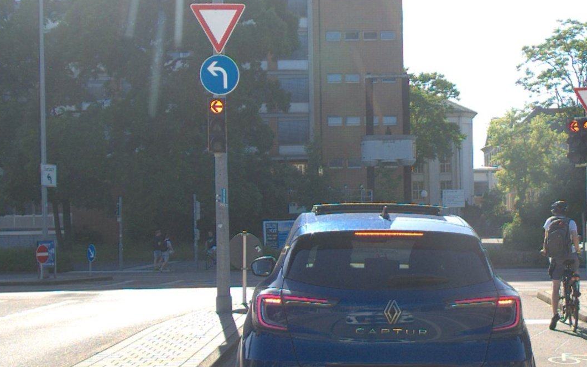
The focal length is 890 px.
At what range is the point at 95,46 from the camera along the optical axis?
165 ft

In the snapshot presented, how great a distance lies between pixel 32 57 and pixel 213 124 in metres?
14.8

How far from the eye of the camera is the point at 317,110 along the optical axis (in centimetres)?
7987

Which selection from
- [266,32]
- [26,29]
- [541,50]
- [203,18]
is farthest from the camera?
[541,50]

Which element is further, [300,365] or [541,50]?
[541,50]

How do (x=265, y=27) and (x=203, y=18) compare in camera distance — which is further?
(x=265, y=27)

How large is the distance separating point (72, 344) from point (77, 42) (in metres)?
41.7

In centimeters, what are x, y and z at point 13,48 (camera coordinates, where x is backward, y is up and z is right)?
(-5445, 750, -1632)

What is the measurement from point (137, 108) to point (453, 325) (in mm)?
48376

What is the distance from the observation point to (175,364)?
886cm

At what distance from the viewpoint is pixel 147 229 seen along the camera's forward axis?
172ft

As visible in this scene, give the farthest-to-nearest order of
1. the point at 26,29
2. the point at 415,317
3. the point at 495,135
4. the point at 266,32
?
the point at 495,135
the point at 266,32
the point at 26,29
the point at 415,317

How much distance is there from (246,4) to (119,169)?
37798mm

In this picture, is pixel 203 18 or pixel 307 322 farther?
pixel 203 18

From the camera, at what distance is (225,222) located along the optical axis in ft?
196

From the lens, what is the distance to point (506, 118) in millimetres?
78157

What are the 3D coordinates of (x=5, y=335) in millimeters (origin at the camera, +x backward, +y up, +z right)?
(-13060, -2056, -4063)

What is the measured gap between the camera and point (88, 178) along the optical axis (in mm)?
52343

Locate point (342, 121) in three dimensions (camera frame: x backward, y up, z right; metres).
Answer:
(-79.81, 5.26, 4.39)

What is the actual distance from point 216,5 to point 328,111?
6605cm

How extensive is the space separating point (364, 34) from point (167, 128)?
30621mm

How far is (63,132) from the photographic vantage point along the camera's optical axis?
4961 centimetres

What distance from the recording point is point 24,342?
11896mm
